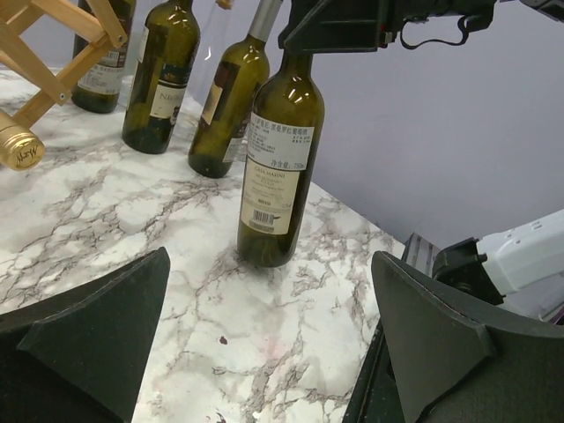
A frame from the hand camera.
What forward advance puts the fingertips level with the gold cap seen at x=22, y=150? 10.4 cm
Under 21 cm from my fingertips to the olive-green wine bottle seen at x=171, y=35? (Y/N) N
You're trying to reach the gold cap seen at x=22, y=150. Move left or right? left
